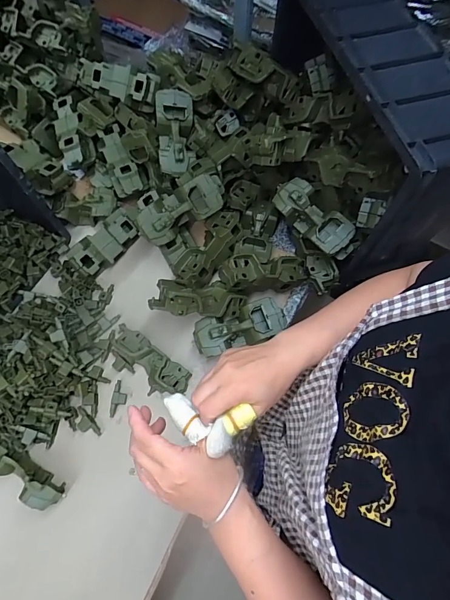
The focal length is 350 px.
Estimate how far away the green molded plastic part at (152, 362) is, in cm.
69.2
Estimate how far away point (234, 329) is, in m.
0.672
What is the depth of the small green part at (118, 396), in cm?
67.4
